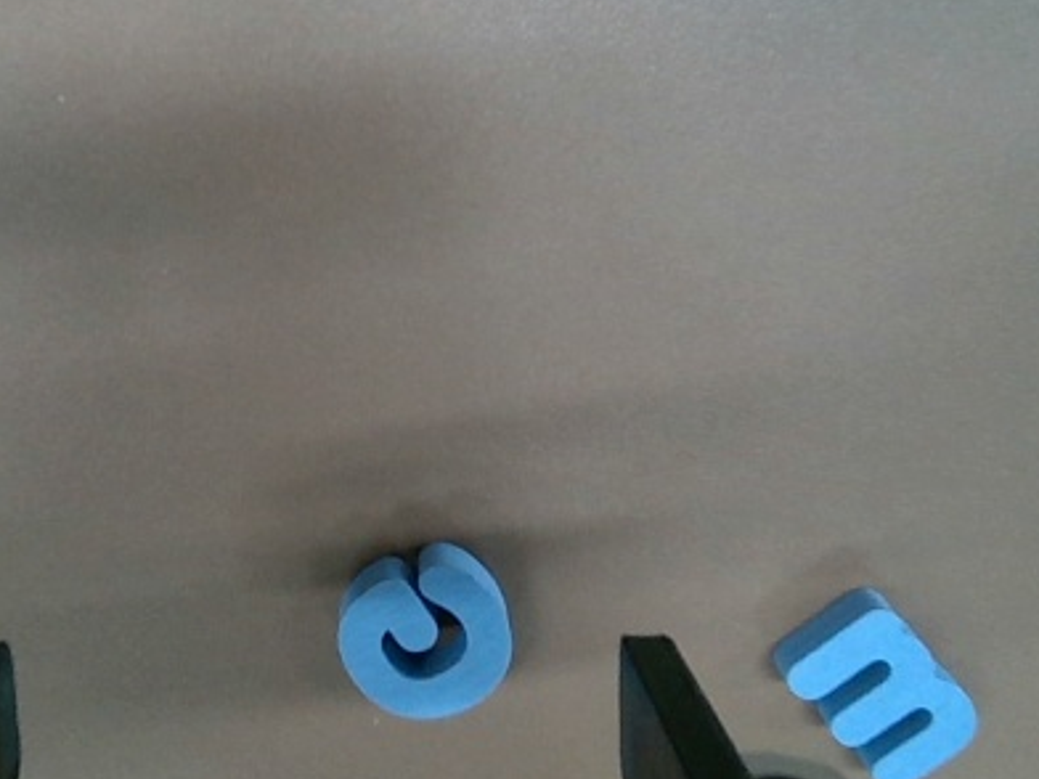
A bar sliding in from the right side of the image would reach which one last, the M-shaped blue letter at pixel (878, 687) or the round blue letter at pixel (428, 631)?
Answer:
the round blue letter
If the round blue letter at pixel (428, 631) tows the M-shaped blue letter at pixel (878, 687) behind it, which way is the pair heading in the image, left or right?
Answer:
left
